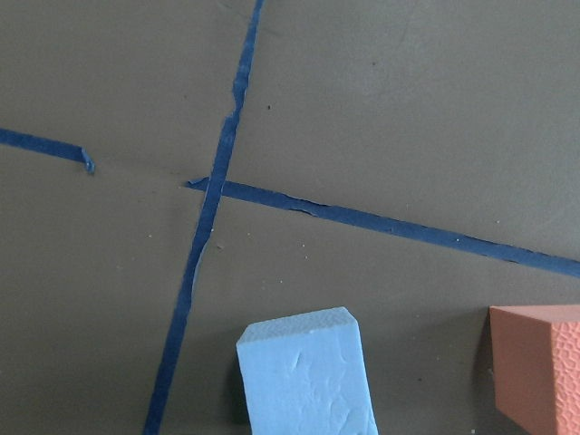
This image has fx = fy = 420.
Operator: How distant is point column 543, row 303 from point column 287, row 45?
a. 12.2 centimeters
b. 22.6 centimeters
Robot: b.
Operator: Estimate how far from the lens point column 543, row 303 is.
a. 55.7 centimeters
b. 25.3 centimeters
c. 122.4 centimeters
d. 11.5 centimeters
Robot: b.
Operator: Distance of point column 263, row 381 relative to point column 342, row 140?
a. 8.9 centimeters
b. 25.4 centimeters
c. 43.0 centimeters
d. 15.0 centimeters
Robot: d.
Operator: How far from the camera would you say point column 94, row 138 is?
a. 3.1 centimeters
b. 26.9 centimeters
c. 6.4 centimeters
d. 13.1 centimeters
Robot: b.
